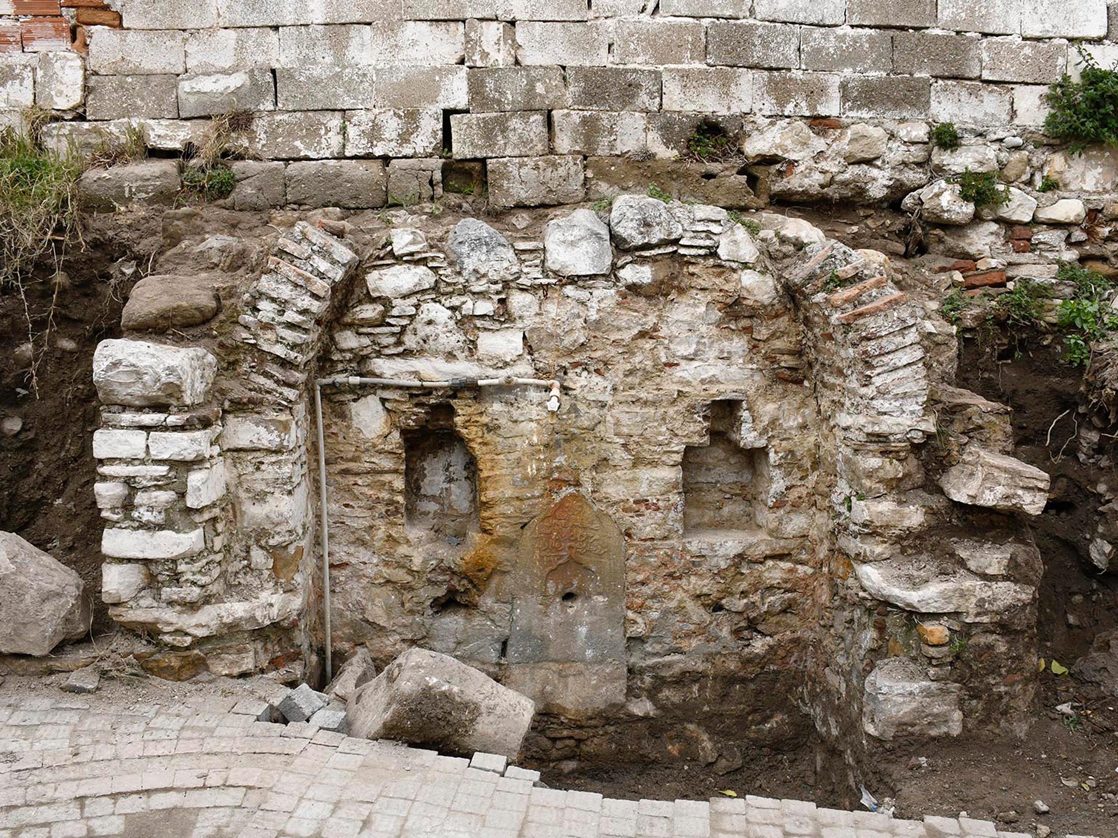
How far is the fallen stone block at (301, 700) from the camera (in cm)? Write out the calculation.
Edge pixels: (284, 719), (317, 691)
True size ≈ 21.3 cm
Size in pixels = √((317 - 284)² + (719 - 691)²) = 43 px
Focal length ≈ 920 px
Depth = focal length × true size / size in pixels = 920 × 21.3 / 43 = 455.7 cm
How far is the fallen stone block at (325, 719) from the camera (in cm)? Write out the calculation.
Edge pixels: (309, 719), (346, 719)
True size ≈ 17.7 cm
Size in pixels = 346 - 309 = 37 px
Depth = focal length × true size / size in pixels = 920 × 17.7 / 37 = 440.1 cm
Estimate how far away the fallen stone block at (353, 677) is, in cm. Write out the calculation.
Edge pixels: (366, 648), (324, 692)
True size ≈ 33.4 cm
Size in pixels = √((366 - 324)² + (692 - 648)²) = 61 px
Depth = focal length × true size / size in pixels = 920 × 33.4 / 61 = 503.7 cm
